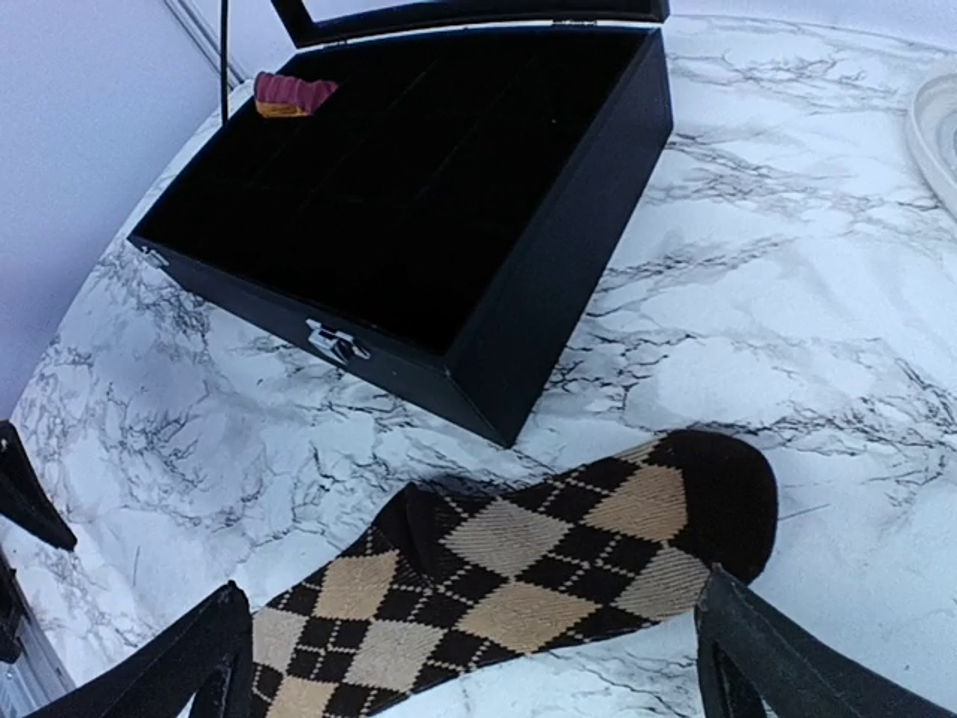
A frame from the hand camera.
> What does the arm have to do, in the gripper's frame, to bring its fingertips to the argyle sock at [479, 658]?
Right 0.005 meters, then down 0.109 meters, then forward 0.054 meters.
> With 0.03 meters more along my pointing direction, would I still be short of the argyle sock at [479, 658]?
Yep.
